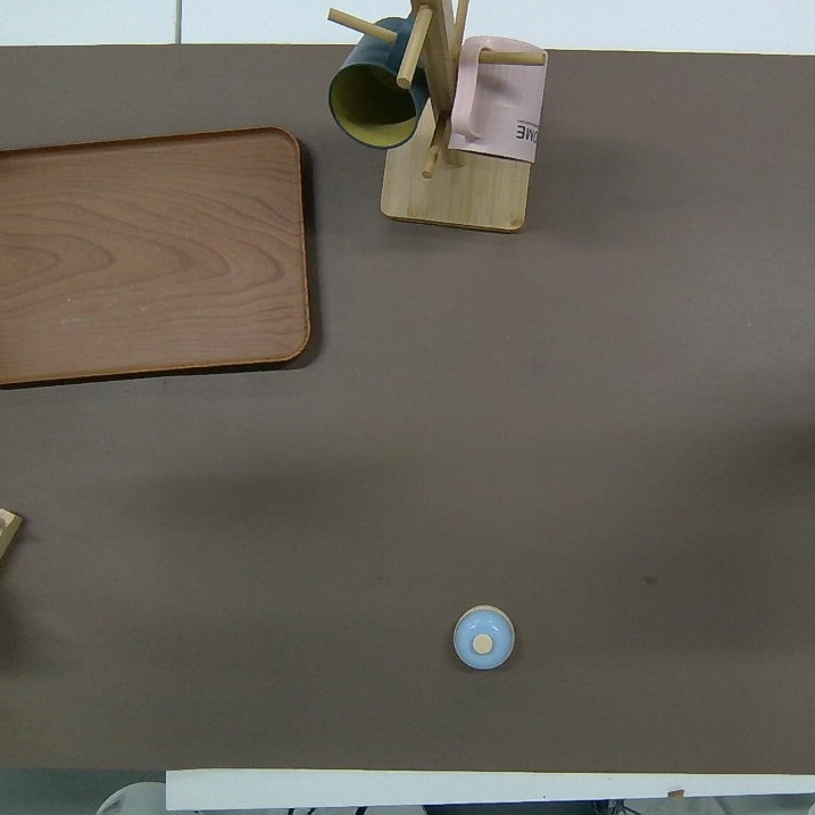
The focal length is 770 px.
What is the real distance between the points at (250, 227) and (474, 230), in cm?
24.9
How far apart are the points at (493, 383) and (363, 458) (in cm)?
16.5
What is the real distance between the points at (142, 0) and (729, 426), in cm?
82.5
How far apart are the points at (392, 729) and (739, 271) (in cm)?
62.7
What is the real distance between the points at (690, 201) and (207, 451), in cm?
60.5
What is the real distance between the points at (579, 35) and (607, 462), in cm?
48.9
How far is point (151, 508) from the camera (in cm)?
83.8
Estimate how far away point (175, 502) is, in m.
0.84
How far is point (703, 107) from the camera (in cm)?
88.5
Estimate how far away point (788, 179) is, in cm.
87.9
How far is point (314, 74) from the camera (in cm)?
88.1
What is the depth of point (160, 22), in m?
0.89
